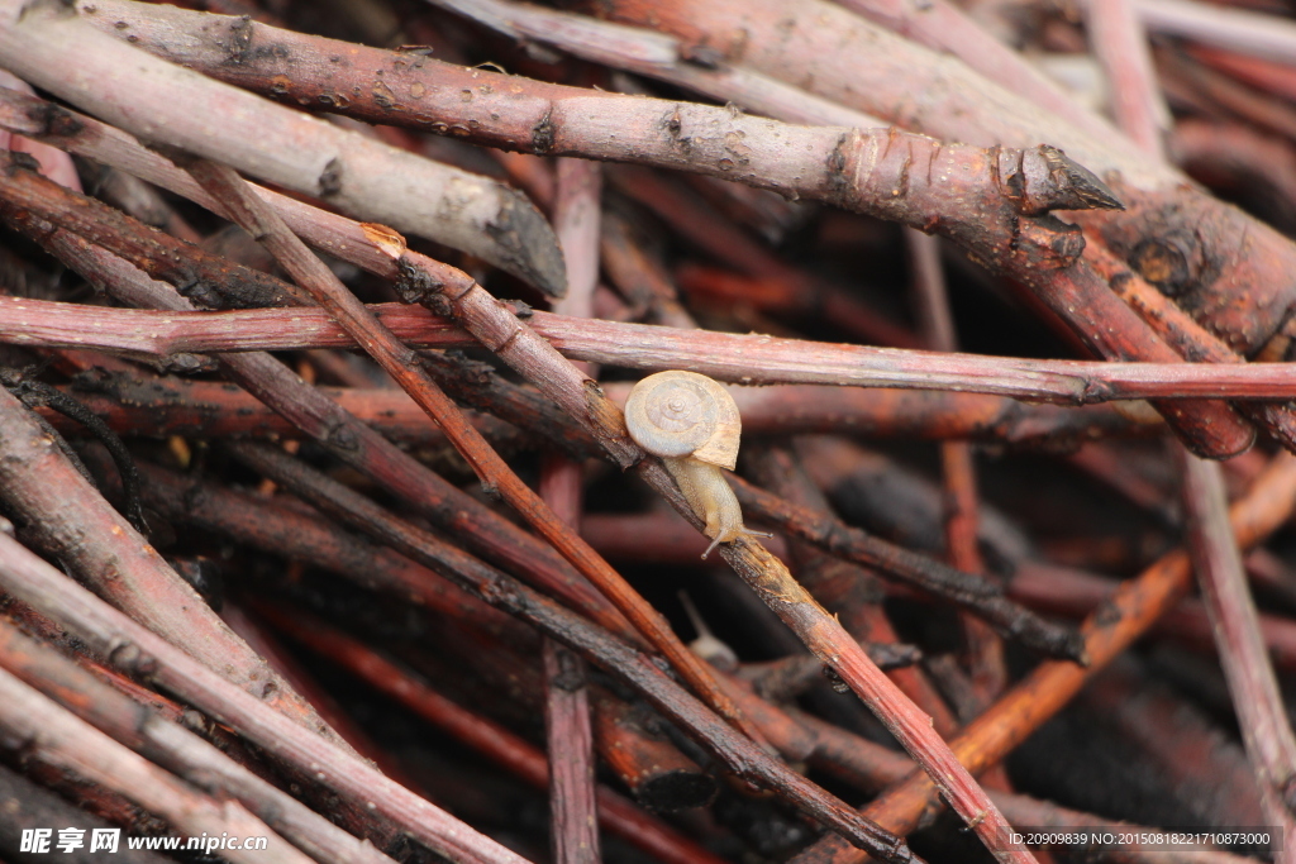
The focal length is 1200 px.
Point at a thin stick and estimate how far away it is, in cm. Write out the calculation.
Pixel: (452, 421)
Opposite edges: (200, 161), (752, 733)
Span in pixels = √((752 − 200)² + (733 − 161)²) = 795 px
True span ≈ 8.2 cm
Depth = focal length × true span / span in pixels = 1200 × 8.2 / 795 = 12.4 cm
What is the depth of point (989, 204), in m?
0.13
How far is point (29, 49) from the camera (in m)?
0.11
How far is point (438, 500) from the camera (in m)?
0.14
